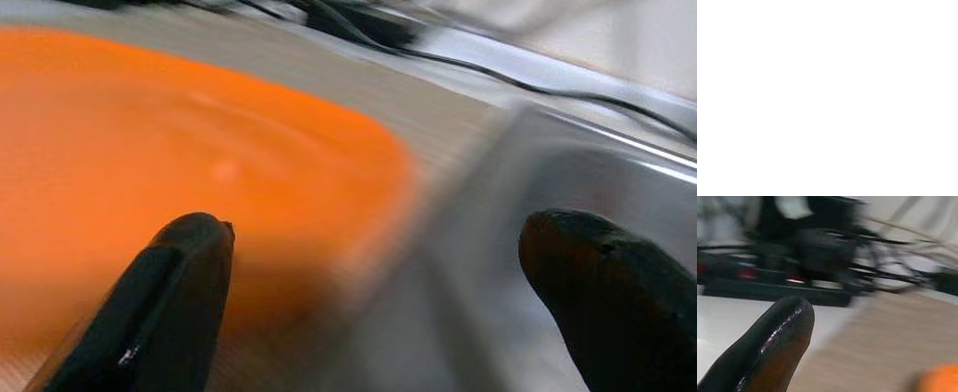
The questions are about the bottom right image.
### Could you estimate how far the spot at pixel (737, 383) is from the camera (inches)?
approximately 2.6 inches

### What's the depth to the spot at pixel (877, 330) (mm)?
approximately 360 millimetres

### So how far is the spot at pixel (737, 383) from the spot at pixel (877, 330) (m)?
approximately 0.305 metres

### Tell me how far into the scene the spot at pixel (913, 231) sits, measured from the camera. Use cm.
approximately 60.0 centimetres

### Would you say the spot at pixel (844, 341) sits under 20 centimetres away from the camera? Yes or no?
no

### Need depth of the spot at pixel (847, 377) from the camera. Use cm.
approximately 26.2 centimetres

